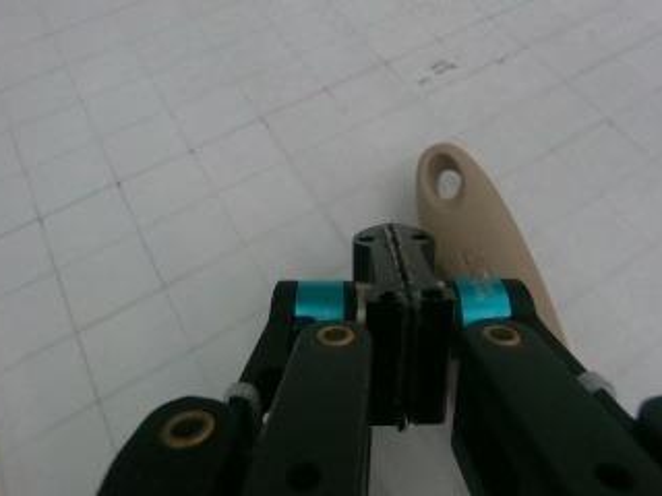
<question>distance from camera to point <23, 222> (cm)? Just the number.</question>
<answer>13.0</answer>
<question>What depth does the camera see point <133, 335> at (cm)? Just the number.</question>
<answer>11.3</answer>
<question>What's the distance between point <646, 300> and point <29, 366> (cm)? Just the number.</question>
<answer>15.5</answer>
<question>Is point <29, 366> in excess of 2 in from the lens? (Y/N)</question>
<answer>Y</answer>
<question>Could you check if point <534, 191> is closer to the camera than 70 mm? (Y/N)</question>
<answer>N</answer>
